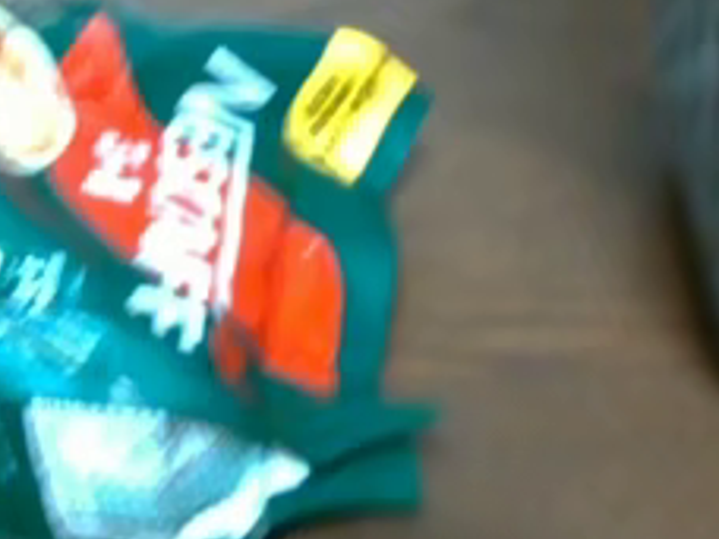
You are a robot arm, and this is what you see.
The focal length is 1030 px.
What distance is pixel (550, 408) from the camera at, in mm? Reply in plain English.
Pixel (550, 408) appears at a camera distance of 314 mm.
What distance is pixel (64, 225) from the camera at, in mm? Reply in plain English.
Pixel (64, 225) appears at a camera distance of 267 mm.
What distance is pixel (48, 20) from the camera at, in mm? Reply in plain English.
Pixel (48, 20) appears at a camera distance of 317 mm.
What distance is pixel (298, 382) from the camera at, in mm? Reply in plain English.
Pixel (298, 382) appears at a camera distance of 293 mm.
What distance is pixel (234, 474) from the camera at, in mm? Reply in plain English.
Pixel (234, 474) appears at a camera distance of 255 mm.
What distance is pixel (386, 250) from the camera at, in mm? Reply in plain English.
Pixel (386, 250) appears at a camera distance of 341 mm.
